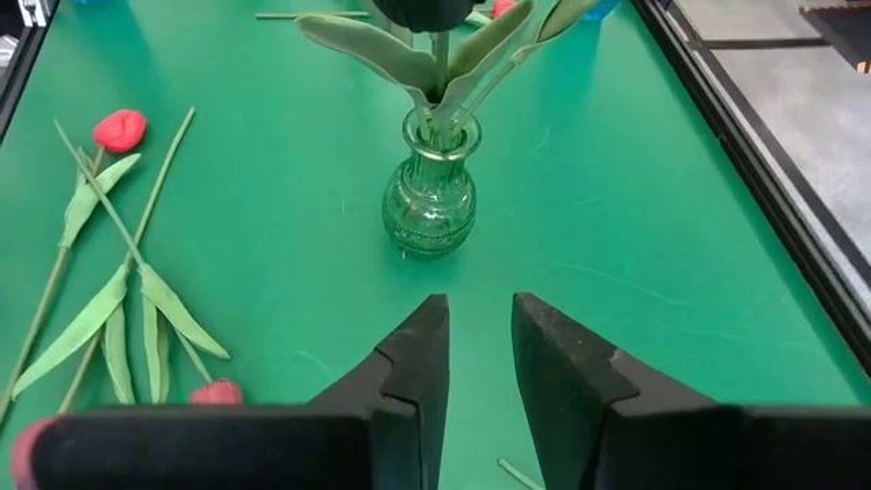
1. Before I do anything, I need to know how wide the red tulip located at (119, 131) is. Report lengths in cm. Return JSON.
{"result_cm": 4.2}
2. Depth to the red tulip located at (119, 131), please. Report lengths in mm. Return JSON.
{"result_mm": 395}
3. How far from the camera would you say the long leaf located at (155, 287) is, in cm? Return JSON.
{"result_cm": 33.0}
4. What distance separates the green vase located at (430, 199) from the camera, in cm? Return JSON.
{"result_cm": 31.7}
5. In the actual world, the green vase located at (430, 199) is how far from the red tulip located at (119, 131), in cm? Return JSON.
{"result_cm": 29.9}
